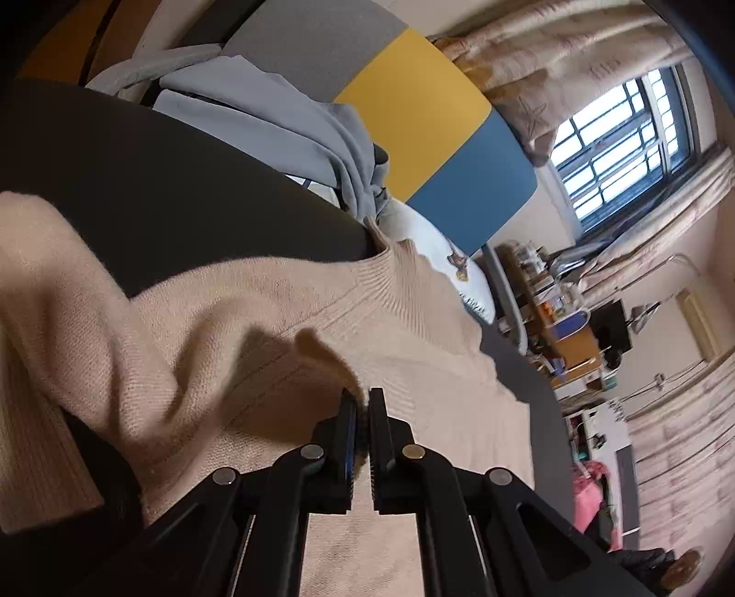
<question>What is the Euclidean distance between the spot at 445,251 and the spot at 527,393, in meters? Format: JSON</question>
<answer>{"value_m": 0.443}</answer>
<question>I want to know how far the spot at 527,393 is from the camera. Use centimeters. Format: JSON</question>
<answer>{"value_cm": 55.3}</answer>
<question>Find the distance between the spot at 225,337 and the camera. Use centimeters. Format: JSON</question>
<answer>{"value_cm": 15.6}</answer>
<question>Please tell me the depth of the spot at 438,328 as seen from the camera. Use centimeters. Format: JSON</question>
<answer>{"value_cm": 34.0}</answer>
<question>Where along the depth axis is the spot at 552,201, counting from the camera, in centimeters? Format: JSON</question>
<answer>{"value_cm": 115.6}</answer>
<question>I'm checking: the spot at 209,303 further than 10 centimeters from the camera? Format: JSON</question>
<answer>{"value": true}</answer>
